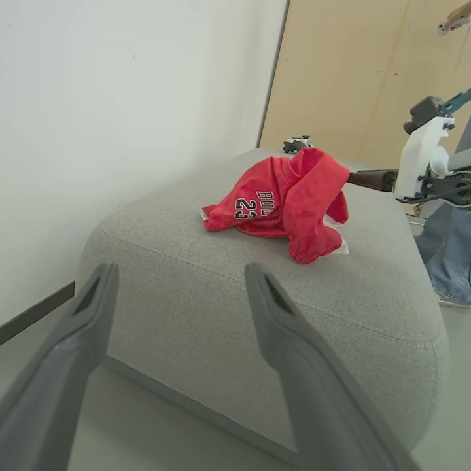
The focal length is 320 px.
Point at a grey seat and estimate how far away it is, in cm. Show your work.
Position in the image: (228, 287)
Endpoints: (94, 230), (448, 362)
Size in pixels = √((448 − 94)² + (362 − 230)²) = 378 px
Real size ≈ 52.8 cm
Depth = focal length × real size ÷ size in pixels = 320 × 52.8 ÷ 378 = 44.7 cm
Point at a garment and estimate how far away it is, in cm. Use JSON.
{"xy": [286, 202], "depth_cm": 42.3}
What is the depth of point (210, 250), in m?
0.475
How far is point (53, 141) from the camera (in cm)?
67.9
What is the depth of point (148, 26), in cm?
82.6
